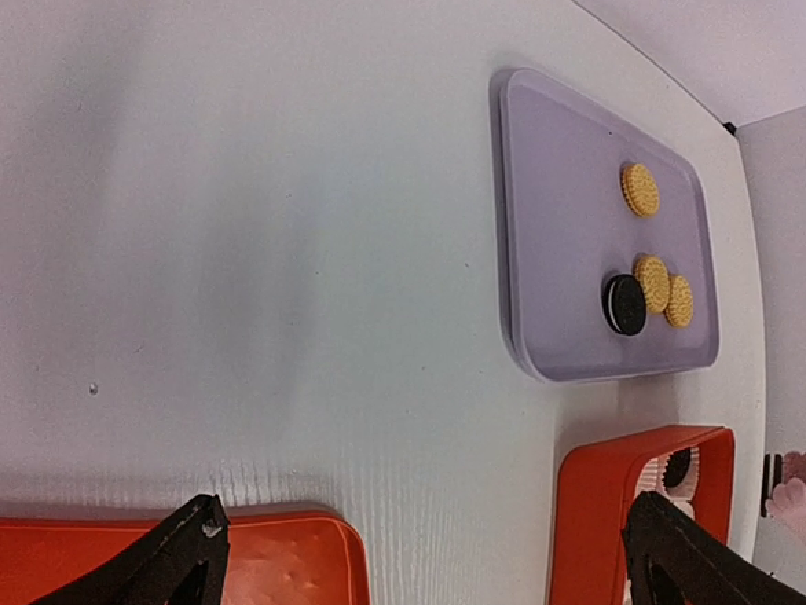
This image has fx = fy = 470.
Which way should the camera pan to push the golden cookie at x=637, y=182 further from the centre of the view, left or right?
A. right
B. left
B

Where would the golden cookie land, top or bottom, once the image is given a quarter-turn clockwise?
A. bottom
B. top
A

